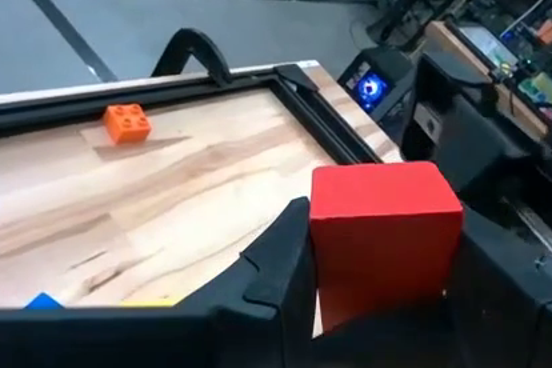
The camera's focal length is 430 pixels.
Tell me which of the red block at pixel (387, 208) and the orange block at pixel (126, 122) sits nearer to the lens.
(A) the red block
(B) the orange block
(A)
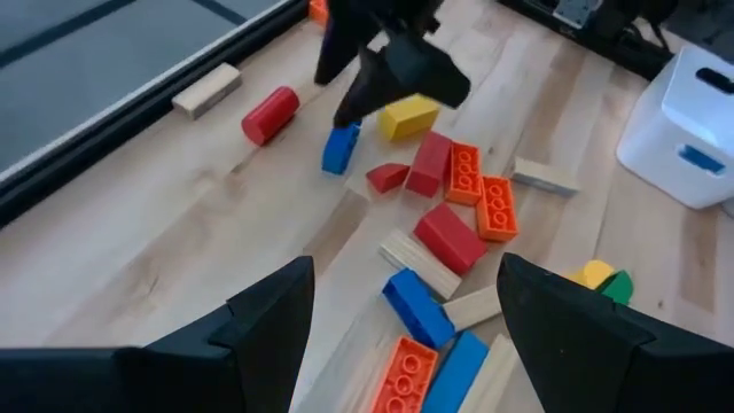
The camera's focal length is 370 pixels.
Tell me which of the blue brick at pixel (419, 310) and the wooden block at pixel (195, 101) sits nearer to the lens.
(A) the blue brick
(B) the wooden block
(A)
